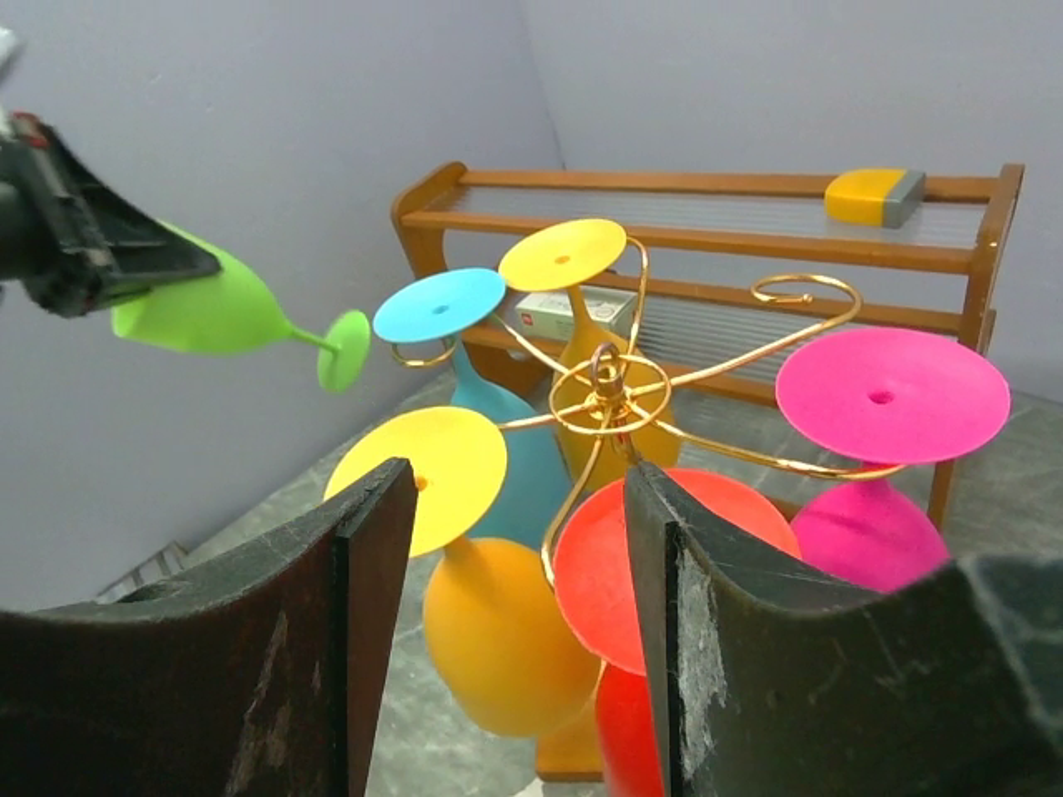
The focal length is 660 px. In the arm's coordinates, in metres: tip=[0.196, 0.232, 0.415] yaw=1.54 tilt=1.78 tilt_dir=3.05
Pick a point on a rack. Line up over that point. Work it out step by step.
Rack: pixel (715, 215)
Going straight down, the gripper lands at: (590, 626)
Error right in the picture ≈ 0.106 m
Error up in the picture ≈ 0.362 m
Picture right, in the arm's axes = (cos(yaw), sin(yaw)) = (cos(1.54), sin(1.54)) = (0.031, 1.000)
Picture up, in the arm's axes = (-sin(yaw), cos(yaw)) = (-1.000, 0.031)
Move = error right × picture right + error up × picture up = 0.106 × (0.031, 1.000) + 0.362 × (-1.000, 0.031) = (-0.359, 0.117) m
Goal = tip + move = (0.196, 0.232) + (-0.359, 0.117) = (-0.163, 0.349) m
Length of the move = √((-0.359)² + 0.117²) = 0.378 m
Lined up to begin with (within 0.02 m)? 0.378 ≥ 0.02, so no
